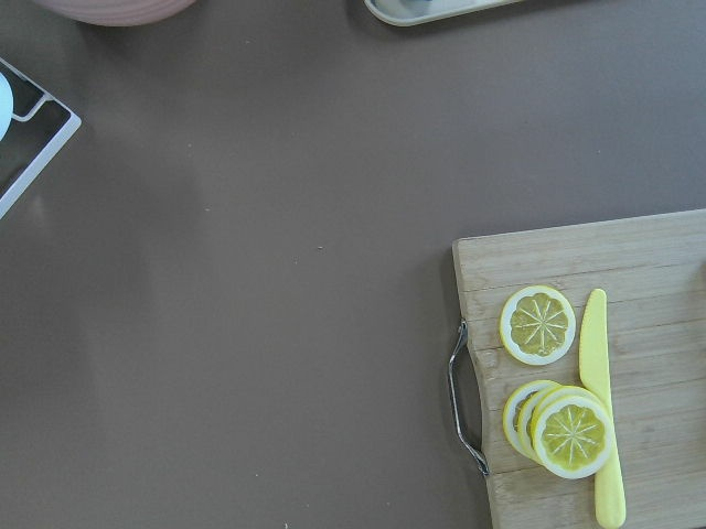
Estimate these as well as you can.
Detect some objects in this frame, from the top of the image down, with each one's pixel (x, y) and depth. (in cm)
light blue dish: [6, 94], 30.8 cm
wooden cutting board: [651, 271], 39.6 cm
lemon slice: [537, 324], 38.0 cm
yellow knife: [594, 354], 37.9 cm
lemon slice: [560, 391], 36.7 cm
lemon slice: [511, 411], 37.1 cm
lemon slice: [525, 414], 36.7 cm
lemon slice: [573, 435], 36.0 cm

